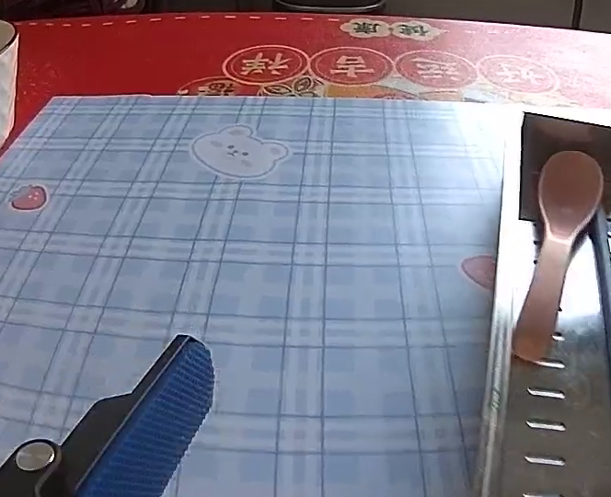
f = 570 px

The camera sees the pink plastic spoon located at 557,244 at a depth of 0.248 metres.
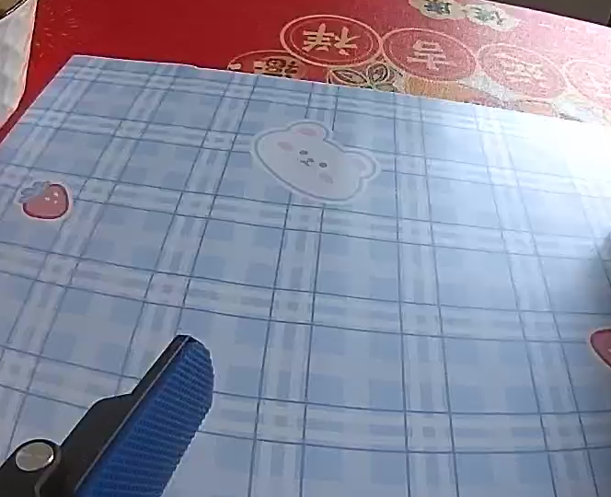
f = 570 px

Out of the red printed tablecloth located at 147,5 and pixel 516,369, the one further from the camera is the red printed tablecloth located at 147,5.
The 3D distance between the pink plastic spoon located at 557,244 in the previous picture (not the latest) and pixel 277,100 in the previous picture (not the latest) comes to 0.239 metres.
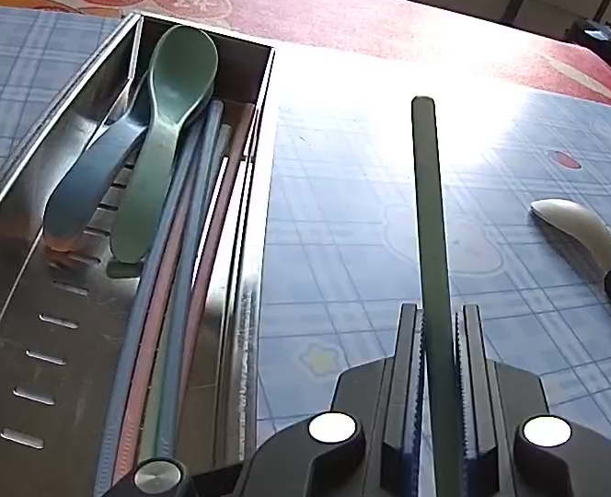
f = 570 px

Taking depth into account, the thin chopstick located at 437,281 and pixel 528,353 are 0.148 metres apart.
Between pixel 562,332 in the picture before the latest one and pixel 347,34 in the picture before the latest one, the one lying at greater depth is pixel 347,34 in the picture before the latest one.
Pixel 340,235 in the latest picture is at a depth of 0.266 metres.
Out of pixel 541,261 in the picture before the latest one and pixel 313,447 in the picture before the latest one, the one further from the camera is pixel 541,261 in the picture before the latest one.
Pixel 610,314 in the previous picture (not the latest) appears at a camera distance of 0.228 metres.
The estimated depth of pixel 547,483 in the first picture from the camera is 0.177 metres.
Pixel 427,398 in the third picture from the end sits 0.213 metres from the camera.
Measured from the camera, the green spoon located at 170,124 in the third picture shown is 0.250 metres away.
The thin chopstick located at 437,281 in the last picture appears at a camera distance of 0.111 metres.
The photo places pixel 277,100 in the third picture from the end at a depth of 0.409 metres.
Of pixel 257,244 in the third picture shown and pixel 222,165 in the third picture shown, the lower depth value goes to pixel 257,244 in the third picture shown.
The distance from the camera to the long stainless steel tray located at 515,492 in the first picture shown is 0.177 metres.
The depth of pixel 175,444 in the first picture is 0.099 metres.
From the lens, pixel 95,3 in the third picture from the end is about 0.717 metres away.
